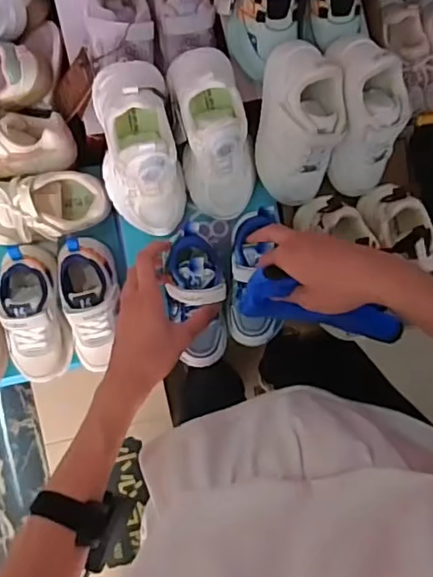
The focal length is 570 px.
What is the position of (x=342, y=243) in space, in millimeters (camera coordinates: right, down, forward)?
(110, -41, 491)

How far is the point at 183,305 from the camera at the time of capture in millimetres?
642

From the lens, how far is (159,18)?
619 millimetres

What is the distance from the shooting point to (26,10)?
2.222ft

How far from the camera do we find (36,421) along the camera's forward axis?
1328 millimetres

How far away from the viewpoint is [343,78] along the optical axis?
1.955ft

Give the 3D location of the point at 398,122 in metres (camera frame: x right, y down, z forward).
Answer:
(0.198, -0.182, 0.612)

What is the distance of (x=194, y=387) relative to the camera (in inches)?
54.42

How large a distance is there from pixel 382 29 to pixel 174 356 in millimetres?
479

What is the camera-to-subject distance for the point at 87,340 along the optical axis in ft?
2.24

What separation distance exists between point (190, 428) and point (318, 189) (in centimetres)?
32.0

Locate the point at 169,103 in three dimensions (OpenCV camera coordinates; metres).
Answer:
(-0.052, -0.206, 0.623)

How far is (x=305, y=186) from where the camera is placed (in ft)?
2.21

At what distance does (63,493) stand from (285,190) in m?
0.41

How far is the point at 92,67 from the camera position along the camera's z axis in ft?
2.06

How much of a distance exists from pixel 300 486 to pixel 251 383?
3.192 feet
